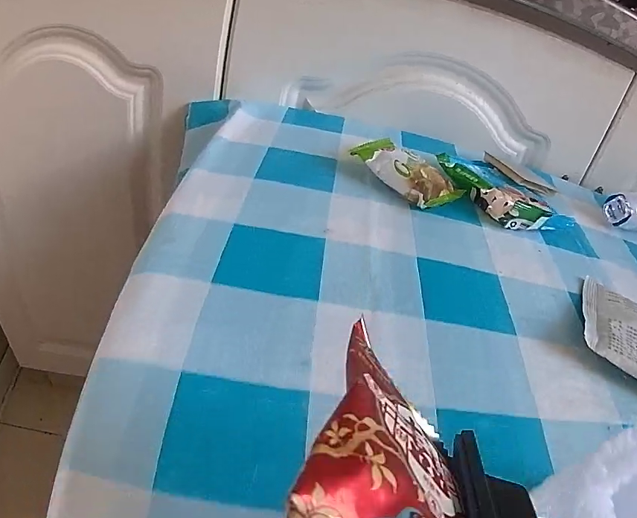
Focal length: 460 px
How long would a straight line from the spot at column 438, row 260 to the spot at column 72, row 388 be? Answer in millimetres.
805 mm
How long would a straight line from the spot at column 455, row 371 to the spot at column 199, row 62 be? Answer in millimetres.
369 mm
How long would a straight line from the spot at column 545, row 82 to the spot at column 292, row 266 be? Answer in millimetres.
339 mm
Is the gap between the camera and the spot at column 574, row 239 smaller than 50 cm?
Yep
